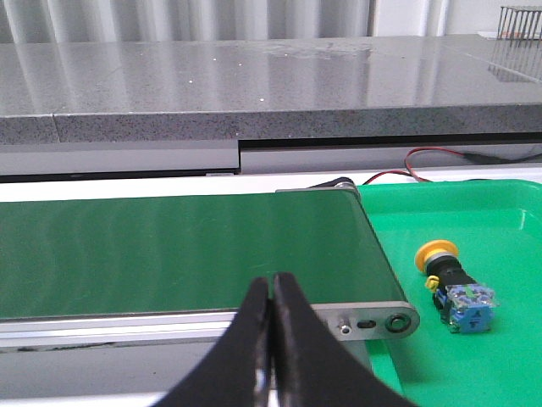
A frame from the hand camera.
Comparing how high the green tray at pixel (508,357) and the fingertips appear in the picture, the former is lower.
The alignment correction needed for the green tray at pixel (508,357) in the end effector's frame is 169 millimetres right and 146 millimetres down.
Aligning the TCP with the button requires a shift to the right.
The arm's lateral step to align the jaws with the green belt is 70 millimetres left.
